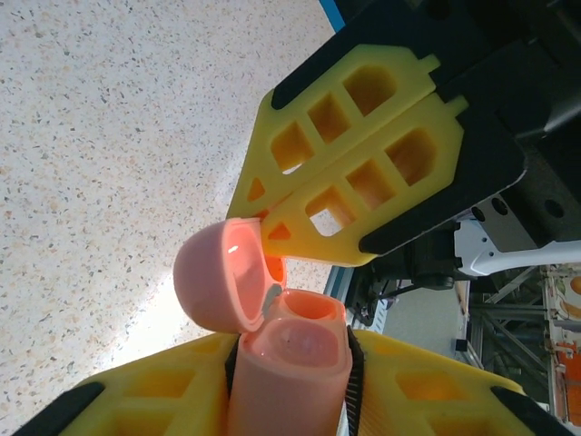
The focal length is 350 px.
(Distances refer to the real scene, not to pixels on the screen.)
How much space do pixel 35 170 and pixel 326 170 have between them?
0.221 m

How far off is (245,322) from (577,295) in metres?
4.174

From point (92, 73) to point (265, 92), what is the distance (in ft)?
0.643

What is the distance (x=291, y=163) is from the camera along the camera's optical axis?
10.3 centimetres

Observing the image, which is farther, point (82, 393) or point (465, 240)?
point (465, 240)

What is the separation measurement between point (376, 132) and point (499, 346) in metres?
3.962

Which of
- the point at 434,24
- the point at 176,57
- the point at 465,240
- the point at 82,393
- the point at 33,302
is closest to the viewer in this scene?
the point at 82,393

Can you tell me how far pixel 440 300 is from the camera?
80.9 centimetres

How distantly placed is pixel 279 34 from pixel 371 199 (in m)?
0.422

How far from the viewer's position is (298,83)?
3.48 inches

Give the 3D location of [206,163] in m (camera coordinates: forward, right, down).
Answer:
(0.331, -0.079, -0.051)

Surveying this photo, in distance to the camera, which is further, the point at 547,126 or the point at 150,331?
the point at 150,331

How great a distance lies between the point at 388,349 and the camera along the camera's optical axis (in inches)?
2.88

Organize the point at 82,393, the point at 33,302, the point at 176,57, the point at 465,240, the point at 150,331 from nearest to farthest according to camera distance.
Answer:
the point at 82,393 → the point at 33,302 → the point at 150,331 → the point at 176,57 → the point at 465,240

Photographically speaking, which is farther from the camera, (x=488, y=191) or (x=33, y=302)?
(x=33, y=302)

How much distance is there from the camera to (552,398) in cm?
281.4

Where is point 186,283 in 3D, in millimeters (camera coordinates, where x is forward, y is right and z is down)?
(65, -19, 12)

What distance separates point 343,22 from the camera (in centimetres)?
60.3

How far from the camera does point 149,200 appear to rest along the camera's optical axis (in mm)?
283

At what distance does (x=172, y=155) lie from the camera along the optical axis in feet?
0.998

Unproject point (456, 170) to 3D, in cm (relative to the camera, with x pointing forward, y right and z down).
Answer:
(7.8, 3.7, -1.0)

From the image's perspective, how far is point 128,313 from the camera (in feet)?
0.852

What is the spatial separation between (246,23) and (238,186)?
14.55 inches
